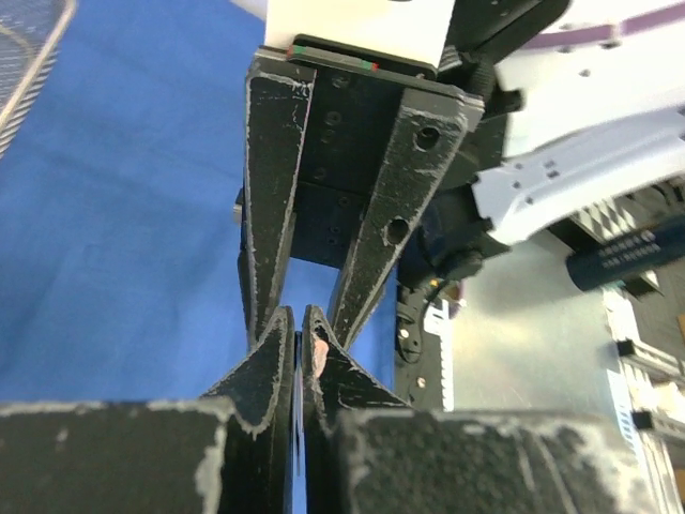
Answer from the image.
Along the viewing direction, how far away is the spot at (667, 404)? Roughly 79.6 centimetres
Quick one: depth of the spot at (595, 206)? Roughly 84.1 centimetres
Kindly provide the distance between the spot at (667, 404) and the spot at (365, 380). Roughly 90.8 centimetres
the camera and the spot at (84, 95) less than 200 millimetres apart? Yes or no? No
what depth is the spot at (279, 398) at Roughly 7.7 centimetres
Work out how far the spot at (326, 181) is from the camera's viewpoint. Roughly 18.2 centimetres
